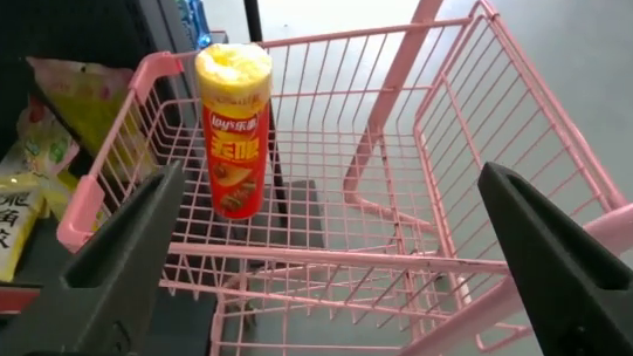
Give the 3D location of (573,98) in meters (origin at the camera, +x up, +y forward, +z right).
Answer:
(0.337, 1.679, 1.099)

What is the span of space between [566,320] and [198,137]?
0.57m

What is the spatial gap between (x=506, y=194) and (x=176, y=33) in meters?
0.63

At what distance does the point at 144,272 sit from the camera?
9.1cm

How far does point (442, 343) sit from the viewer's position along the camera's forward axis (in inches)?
14.65

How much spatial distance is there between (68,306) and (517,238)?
4.12 inches

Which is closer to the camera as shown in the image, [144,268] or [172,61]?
[144,268]

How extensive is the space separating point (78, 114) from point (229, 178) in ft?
1.03

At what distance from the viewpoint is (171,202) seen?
0.369 feet

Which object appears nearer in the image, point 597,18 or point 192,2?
point 192,2

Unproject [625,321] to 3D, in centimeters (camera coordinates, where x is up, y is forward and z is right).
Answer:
(-2.6, 6.9, 5.5)

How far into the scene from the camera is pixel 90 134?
584 millimetres

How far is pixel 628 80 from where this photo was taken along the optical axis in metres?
1.77

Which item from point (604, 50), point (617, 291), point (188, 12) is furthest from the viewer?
point (604, 50)

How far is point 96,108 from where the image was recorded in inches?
21.78

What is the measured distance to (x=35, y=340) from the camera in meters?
0.06

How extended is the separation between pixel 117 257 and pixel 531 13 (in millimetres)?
2598

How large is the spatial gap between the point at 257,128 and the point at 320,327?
2.527 ft

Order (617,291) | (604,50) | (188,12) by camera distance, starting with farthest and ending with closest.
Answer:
(604,50) → (188,12) → (617,291)

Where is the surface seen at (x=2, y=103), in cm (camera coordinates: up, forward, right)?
(12.5, 62.0, -52.7)

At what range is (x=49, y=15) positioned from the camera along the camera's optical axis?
504 mm

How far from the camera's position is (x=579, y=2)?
226.7cm

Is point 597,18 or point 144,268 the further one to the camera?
point 597,18
